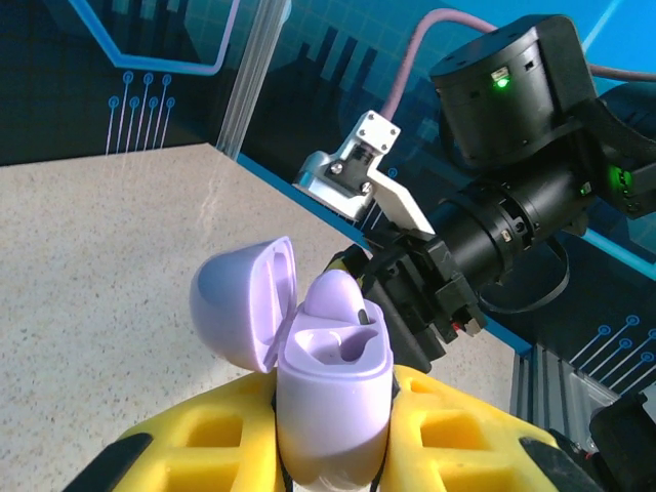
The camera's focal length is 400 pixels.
1. which is nearer, point 575,372 or point 128,40
point 128,40
2. Which of point 91,34 or point 519,336 is the shorter distance from the camera?
point 91,34
3. Are the camera and point 233,351 separated by more than 5 cm? Yes or no?
Yes
4. How far apart are point 271,22 and point 91,34 in real space, point to point, in centimetres? Roughly is fine.
33
5. Pick the nearer of point 466,416 and point 271,22.
point 466,416
6. If you stretched a string from point 519,336 straight to point 575,372, how long would it be, in centimetres? Roughly is fine.
10
